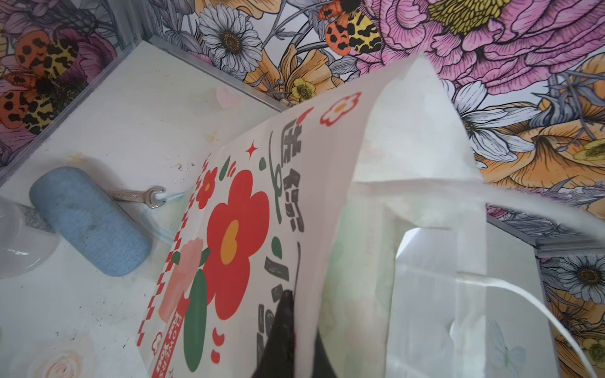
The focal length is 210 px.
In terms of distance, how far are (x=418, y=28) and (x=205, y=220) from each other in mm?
374

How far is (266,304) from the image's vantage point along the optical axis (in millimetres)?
99

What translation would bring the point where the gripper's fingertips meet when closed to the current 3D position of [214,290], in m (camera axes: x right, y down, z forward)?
(-0.051, 0.014, 0.041)

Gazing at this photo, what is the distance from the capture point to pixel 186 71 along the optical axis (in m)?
0.427

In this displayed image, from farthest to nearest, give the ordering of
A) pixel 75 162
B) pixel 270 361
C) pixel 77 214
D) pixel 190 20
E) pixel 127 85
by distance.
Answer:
pixel 190 20
pixel 127 85
pixel 75 162
pixel 77 214
pixel 270 361

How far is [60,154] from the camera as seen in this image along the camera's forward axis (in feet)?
1.028

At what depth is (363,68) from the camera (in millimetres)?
381

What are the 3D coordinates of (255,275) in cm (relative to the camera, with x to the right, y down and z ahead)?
(-2.1, 4.6, 11.2)

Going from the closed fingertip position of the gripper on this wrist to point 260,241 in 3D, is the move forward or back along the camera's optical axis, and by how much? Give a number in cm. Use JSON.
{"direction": "forward", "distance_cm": 2.2}

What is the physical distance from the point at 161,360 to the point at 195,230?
9.4 centimetres

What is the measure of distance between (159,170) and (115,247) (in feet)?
0.408

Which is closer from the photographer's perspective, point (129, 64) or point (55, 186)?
point (55, 186)

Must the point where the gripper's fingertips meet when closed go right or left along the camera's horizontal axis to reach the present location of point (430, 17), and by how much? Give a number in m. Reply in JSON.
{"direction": "right", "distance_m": 0.190}

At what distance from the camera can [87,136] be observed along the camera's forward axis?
1.094ft

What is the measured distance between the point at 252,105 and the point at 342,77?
191 millimetres

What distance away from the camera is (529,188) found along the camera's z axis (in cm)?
49.4

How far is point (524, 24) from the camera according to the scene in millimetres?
273

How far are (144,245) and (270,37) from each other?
14.87 inches

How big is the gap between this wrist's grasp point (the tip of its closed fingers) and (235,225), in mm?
68

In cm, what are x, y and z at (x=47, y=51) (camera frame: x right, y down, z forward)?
(-36.8, -18.1, 31.5)

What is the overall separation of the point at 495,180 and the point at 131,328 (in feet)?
2.460

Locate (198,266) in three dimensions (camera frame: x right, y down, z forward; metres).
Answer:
(-0.075, 0.061, 0.165)

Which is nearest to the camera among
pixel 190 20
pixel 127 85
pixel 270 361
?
pixel 270 361

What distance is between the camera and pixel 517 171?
18.34 inches

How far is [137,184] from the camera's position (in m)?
0.334

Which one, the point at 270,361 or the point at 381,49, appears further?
the point at 381,49

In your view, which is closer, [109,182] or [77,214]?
[77,214]
